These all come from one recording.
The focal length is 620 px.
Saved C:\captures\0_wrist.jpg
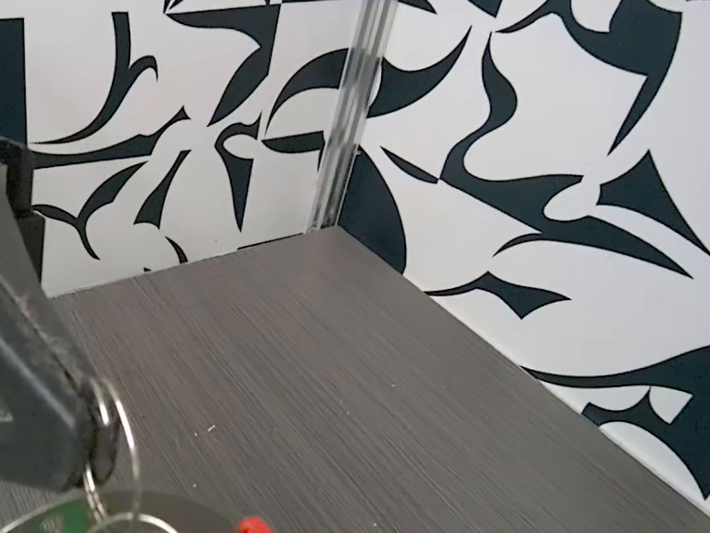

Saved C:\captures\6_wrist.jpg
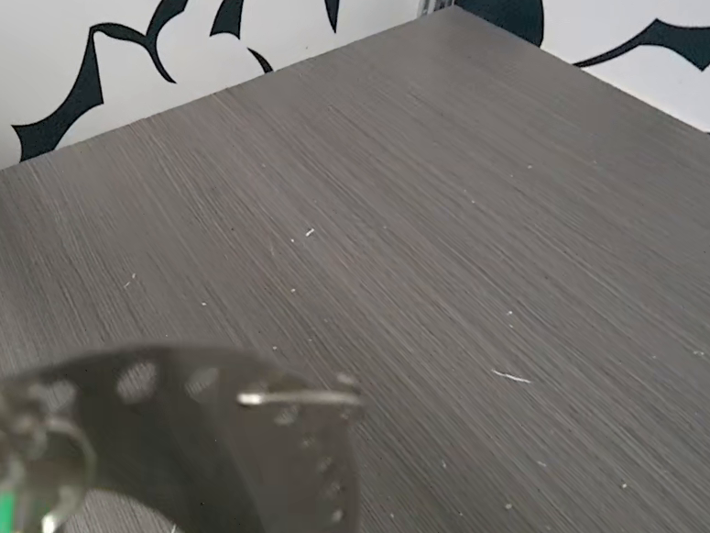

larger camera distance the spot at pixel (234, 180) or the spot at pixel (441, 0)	The spot at pixel (441, 0)
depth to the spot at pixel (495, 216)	23.8 inches
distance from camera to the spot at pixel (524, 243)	23.0 inches
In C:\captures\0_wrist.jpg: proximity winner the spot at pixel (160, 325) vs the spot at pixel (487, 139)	The spot at pixel (160, 325)
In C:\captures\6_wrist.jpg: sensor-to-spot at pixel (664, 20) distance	29.3 inches
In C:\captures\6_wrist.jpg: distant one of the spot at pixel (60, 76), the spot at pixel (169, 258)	The spot at pixel (60, 76)
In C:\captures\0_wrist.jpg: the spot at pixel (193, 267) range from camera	31.2 inches
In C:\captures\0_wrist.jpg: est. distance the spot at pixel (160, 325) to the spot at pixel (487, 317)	16.2 inches
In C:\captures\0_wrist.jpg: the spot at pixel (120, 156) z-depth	28.5 inches
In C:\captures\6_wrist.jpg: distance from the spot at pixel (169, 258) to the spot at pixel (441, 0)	22.6 inches
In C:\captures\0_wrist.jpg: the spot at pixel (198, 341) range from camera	26.9 inches
